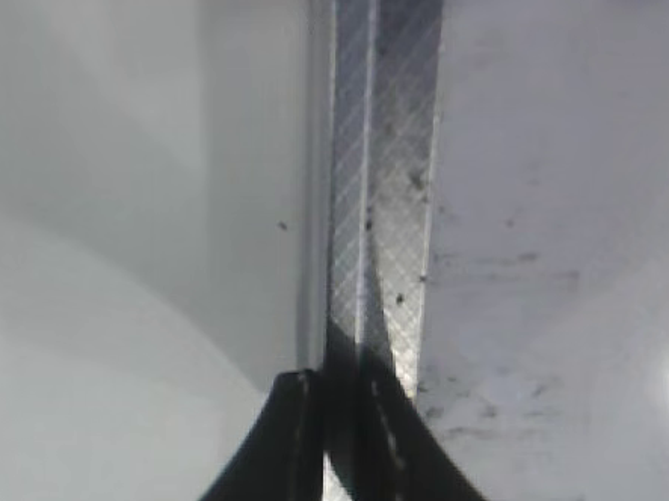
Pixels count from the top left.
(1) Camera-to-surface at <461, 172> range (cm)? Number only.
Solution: 13.0
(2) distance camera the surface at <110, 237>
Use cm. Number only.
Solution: 12.5
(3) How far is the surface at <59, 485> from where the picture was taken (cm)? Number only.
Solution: 14.2
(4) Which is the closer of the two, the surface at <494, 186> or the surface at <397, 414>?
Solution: surface at <397, 414>
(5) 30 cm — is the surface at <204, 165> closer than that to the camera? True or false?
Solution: true
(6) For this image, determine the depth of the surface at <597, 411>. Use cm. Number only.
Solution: 15.5
